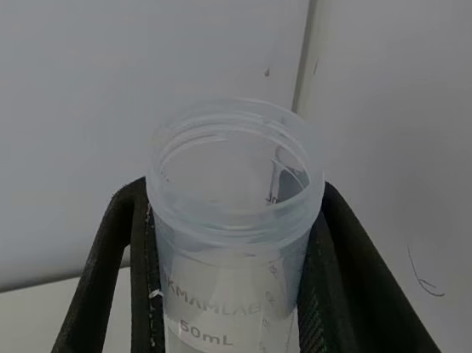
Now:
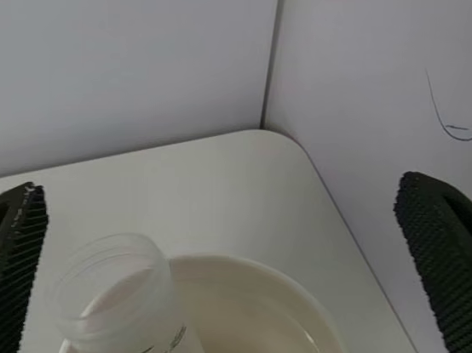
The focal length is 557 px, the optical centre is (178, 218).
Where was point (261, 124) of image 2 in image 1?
hidden
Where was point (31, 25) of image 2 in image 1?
[84, 168]
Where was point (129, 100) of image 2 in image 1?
hidden
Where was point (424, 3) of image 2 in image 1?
[402, 186]
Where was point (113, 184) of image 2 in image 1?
hidden
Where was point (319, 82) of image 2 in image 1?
hidden
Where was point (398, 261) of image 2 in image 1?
out of view
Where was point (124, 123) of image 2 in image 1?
hidden
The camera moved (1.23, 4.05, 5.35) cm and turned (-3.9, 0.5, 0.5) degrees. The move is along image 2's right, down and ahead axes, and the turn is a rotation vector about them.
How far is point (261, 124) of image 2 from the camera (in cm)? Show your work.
Same point in image 1: hidden, so can't triangulate
Depth: about 35.0 cm
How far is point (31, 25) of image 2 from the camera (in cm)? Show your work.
Same point in image 1: (84, 168)
Lens distortion: small
Without the rotation = (84, 168) rotated by (3.9, -0.5, -0.5) degrees = (78, 130)
Shift in y = 130 - 25 = 105 px
Pixels from centre = 130 - 218 = -88 px
Depth = (focal length * move down - pixels from centre * move ahead) / shift = (557 * 4.05 - (-88) * 5.35) / 105 = (2255.85 - (-470.8)) / 105 = 2726.65 / 105 = 26.0 cm
